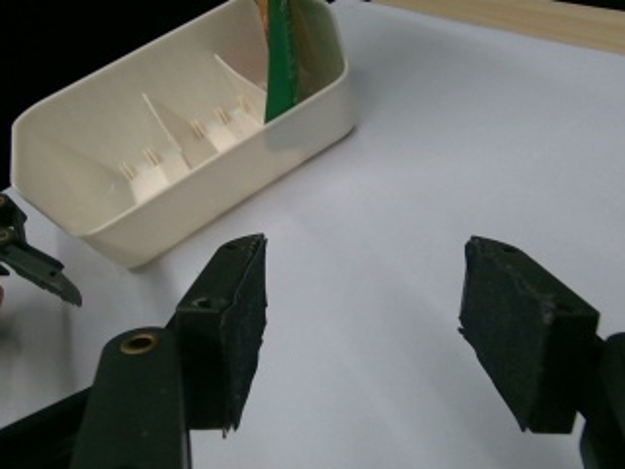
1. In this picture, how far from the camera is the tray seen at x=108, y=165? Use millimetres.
385
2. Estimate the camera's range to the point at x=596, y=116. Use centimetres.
26.5
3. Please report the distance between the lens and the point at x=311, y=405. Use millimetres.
206
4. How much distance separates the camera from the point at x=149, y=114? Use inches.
14.9
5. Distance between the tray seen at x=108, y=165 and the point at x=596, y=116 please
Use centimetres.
38.5
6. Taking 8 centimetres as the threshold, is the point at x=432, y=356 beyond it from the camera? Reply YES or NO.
YES
